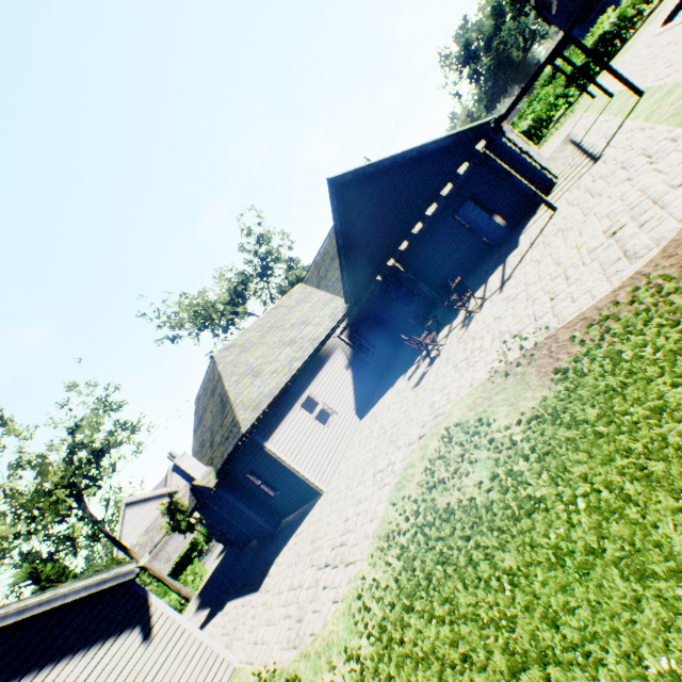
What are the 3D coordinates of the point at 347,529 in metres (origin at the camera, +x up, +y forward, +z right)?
(-4.38, 7.95, 0.16)

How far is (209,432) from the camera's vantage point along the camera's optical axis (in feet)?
55.2

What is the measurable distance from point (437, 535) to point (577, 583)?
217cm

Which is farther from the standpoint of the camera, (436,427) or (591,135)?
(591,135)

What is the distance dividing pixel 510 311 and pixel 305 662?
815 centimetres

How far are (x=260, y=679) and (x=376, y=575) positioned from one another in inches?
141

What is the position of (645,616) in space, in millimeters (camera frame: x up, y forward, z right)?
(-1900, 2352, 2098)

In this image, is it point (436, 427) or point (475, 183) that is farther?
point (475, 183)

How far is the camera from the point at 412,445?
7934 millimetres

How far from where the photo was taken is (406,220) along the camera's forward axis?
15.8m

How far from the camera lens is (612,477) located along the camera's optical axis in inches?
127

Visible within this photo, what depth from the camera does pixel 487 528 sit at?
13.9 feet

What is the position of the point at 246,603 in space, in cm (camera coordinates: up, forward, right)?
(-843, 1095, -303)

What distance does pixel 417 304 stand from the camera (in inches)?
701

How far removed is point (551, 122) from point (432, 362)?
26.3 m

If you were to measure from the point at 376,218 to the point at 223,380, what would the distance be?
10483 millimetres

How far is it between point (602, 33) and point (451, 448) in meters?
31.5

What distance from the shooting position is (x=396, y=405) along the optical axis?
11.4m

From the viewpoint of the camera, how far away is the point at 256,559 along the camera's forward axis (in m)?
13.9

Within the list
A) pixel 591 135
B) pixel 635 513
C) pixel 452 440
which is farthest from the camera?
pixel 591 135

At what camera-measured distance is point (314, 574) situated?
25.6 ft

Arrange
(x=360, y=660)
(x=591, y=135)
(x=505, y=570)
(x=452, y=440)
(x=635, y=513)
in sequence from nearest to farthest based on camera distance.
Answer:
(x=635, y=513)
(x=505, y=570)
(x=360, y=660)
(x=452, y=440)
(x=591, y=135)

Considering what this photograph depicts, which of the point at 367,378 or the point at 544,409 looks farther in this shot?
the point at 367,378
